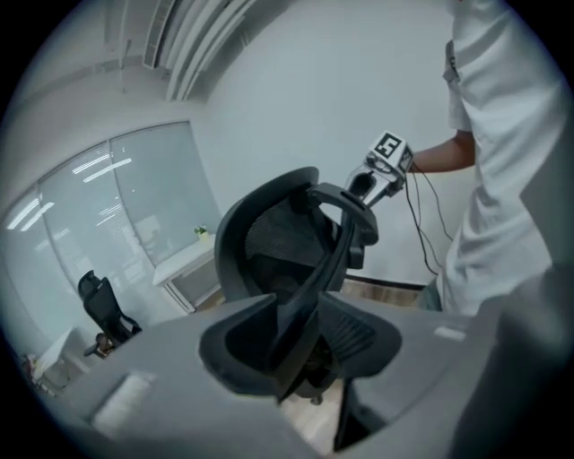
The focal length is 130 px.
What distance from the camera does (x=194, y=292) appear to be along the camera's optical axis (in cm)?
137.8

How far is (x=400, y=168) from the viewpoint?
0.756 feet

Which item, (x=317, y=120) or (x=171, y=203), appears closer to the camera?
(x=317, y=120)

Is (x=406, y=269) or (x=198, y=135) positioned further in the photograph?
(x=198, y=135)

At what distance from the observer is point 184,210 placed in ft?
4.555

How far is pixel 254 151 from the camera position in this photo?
4.062 feet

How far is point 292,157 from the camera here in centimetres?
104.5

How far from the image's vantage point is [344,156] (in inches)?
32.78

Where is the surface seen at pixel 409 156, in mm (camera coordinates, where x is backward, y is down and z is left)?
(-221, -161, -259)

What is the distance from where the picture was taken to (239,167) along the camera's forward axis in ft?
4.754

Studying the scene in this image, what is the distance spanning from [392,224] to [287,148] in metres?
1.014

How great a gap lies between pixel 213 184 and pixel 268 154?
3.209 feet

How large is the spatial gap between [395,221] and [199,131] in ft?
7.961

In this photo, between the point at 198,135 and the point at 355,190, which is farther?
the point at 198,135

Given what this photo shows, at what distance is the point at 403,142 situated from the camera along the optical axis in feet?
0.666

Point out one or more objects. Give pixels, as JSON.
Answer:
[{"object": "bar", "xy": [313, 287]}]

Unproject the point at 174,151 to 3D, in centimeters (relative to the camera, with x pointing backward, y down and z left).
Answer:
(-120.3, -95.3, 143.0)

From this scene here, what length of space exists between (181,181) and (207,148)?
58.7 cm
